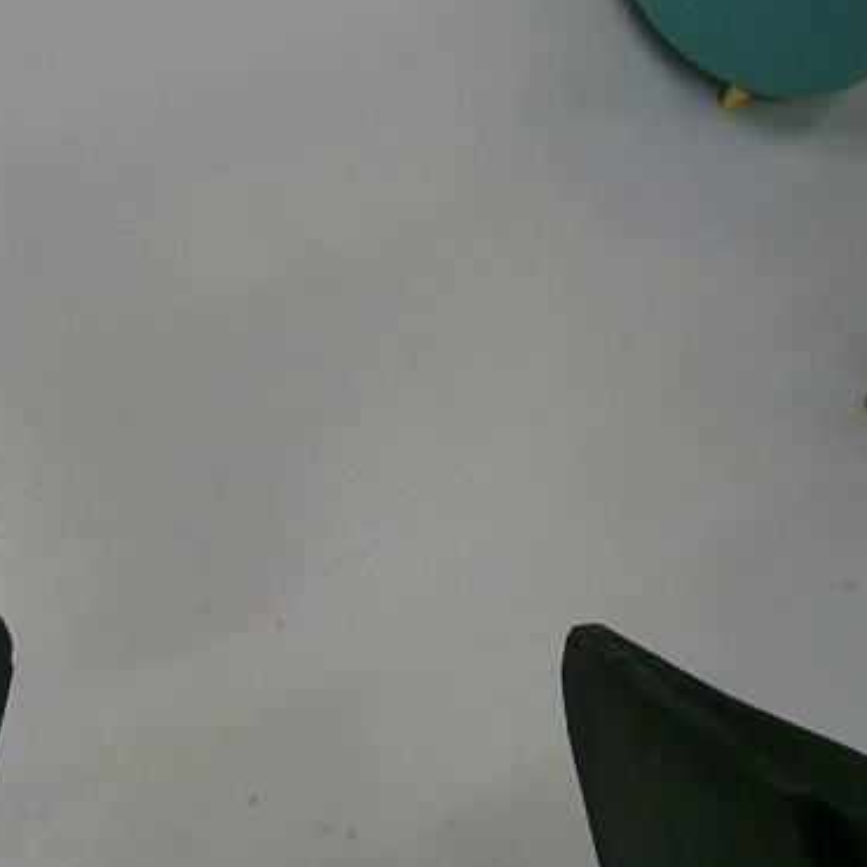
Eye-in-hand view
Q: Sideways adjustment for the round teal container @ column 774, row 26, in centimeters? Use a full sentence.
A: The arm's lateral step to align the jaws with the round teal container @ column 774, row 26 is 18.4 centimeters to the right.
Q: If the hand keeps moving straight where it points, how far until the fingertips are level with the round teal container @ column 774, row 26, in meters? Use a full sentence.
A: To be level with the round teal container @ column 774, row 26, the gripper must still advance 0.298 meters.
